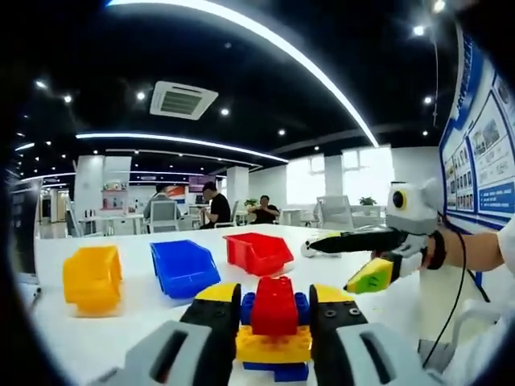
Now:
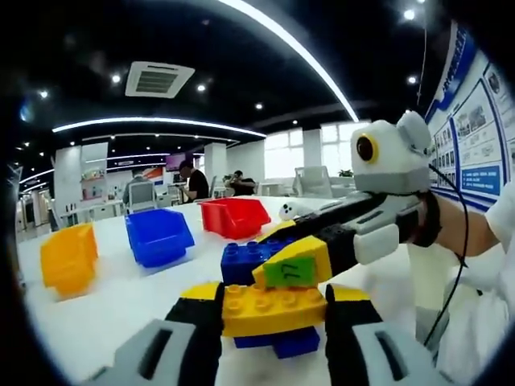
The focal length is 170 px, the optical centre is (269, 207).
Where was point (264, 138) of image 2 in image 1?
[286, 164]
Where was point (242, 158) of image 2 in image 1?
[264, 183]
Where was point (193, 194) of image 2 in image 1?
[214, 217]
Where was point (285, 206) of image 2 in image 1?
[307, 242]
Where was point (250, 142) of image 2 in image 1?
[272, 167]
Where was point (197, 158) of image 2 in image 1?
[220, 180]
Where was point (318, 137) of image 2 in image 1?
[339, 163]
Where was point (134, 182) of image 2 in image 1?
[157, 199]
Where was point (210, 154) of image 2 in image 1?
[233, 178]
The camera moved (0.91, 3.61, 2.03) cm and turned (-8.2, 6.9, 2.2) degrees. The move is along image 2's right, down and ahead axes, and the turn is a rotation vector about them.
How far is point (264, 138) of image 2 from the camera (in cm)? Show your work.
Match in image 1: (286, 164)
Lens distortion: small
Without the rotation = (286, 164) rotated by (8.2, -6.9, -2.2) degrees = (264, 137)
Parallax in y = 137 - 138 = -1 px, too small to triangulate
Depth by eye ~ 570.2 cm
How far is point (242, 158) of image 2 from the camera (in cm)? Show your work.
Match in image 1: (264, 183)
Lens distortion: small
Without the rotation = (264, 183) rotated by (8.2, -6.9, -2.2) degrees = (241, 158)
Parallax in x = 241 - 242 = -1 px, too small to triangulate
Depth by eye ~ 609.9 cm
